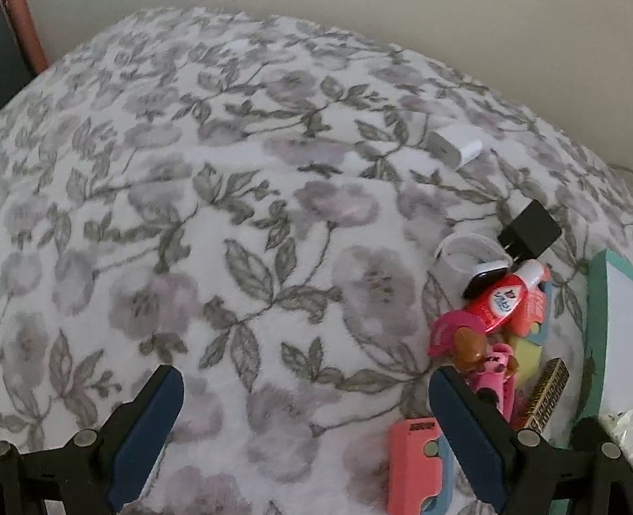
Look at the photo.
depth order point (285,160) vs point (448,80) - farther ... point (448,80)
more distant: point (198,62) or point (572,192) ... point (198,62)
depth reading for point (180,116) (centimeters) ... 31.2
